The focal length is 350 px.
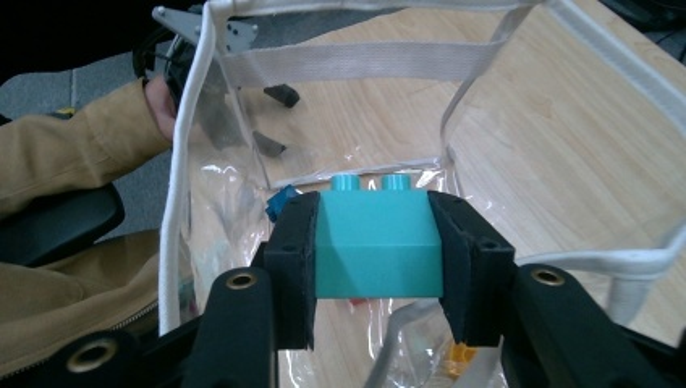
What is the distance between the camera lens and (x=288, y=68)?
24.0cm

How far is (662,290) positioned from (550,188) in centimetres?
12.1

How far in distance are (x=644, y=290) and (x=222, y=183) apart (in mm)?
356

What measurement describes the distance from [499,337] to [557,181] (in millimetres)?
337

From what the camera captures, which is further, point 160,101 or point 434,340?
point 160,101

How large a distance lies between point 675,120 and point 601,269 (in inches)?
4.69

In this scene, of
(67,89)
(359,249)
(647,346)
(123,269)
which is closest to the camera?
(647,346)

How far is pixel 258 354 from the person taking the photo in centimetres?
5.0

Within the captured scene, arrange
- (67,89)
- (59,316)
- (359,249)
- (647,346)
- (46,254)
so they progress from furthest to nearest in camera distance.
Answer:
(67,89) > (46,254) > (59,316) > (359,249) > (647,346)

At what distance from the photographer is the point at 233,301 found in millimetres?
62

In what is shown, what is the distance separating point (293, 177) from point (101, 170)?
20.5cm

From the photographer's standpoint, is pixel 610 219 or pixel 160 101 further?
pixel 160 101

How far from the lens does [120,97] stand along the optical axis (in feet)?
1.19

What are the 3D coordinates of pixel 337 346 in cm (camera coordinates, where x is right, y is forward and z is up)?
(-0.4, 29.5, -12.9)

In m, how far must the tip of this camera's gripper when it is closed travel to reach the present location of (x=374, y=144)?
0.29

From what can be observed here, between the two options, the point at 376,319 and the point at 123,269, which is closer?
the point at 376,319

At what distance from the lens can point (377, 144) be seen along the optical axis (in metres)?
0.39

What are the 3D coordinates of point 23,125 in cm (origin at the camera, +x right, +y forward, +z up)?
(-32.9, 36.0, 7.1)

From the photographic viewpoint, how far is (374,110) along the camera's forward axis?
41.8 cm

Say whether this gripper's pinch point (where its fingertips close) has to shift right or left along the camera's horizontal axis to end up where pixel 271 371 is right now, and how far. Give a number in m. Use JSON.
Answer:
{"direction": "left", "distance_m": 0.019}

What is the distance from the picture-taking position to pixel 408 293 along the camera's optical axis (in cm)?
8.5

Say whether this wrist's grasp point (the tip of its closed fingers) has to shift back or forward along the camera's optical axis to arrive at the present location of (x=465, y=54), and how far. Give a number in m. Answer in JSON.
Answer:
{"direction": "forward", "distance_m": 0.113}

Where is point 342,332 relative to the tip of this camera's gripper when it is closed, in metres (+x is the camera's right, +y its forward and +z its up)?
(-0.009, 0.188, -0.112)

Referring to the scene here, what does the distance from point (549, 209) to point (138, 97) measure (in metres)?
0.43

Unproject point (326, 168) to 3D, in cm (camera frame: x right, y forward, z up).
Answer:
(-1.8, 38.4, 2.7)

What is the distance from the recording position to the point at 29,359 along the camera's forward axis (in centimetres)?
25.8

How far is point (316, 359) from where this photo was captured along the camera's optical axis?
11.47 inches
